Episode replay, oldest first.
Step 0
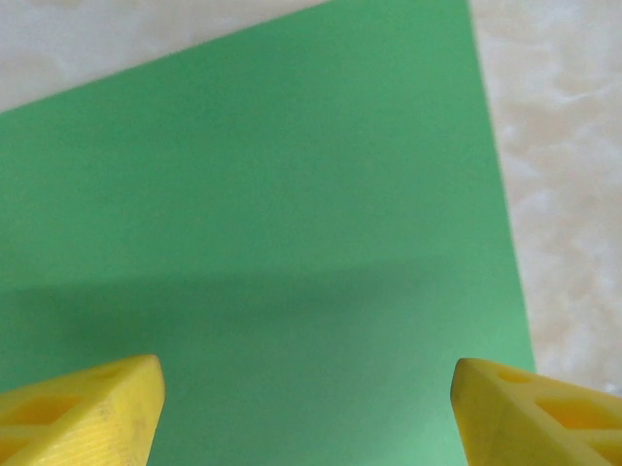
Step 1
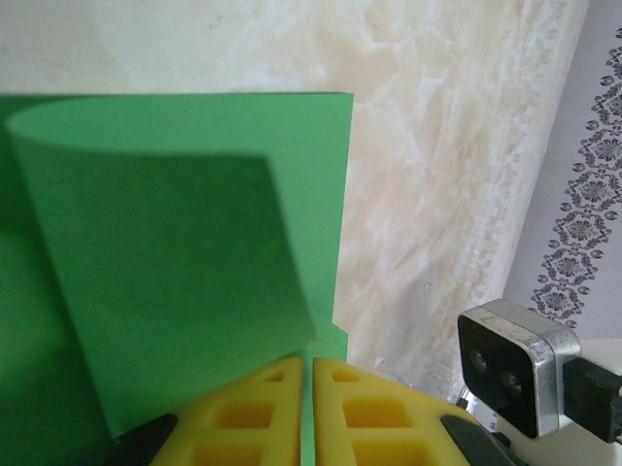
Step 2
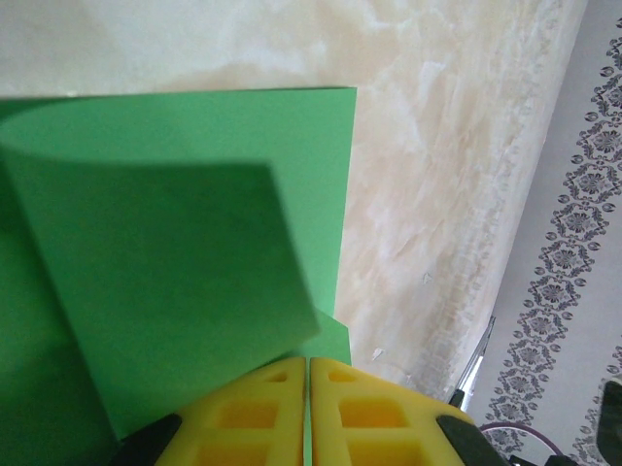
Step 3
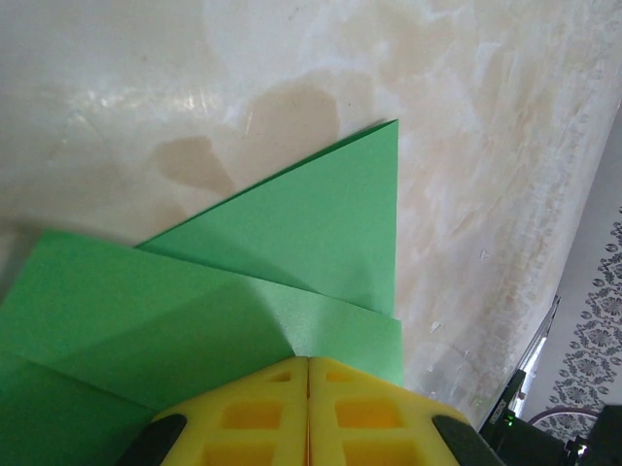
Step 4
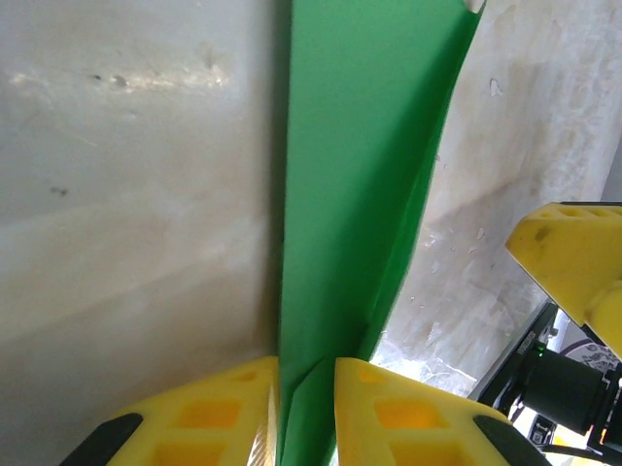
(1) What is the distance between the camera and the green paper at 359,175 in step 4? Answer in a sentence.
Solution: It's roughly 10.5 cm from the lens.
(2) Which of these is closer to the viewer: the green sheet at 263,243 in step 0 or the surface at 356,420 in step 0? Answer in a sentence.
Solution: That's the green sheet at 263,243 in step 0.
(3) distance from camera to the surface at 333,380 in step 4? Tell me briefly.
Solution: About 11.7 cm from the camera.
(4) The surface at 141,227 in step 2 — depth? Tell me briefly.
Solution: Close to 5.2 cm.
